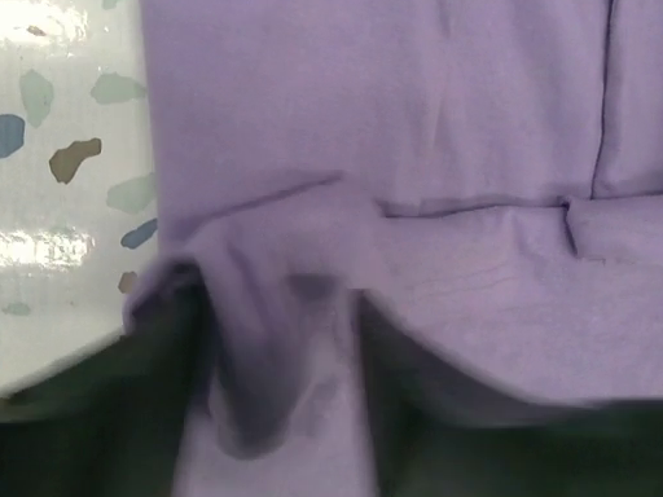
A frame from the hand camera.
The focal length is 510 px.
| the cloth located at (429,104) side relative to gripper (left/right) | Right. |
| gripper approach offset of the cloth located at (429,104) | 3.1 in. |
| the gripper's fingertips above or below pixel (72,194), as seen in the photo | Below. |
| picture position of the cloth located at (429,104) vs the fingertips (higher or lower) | Higher. |
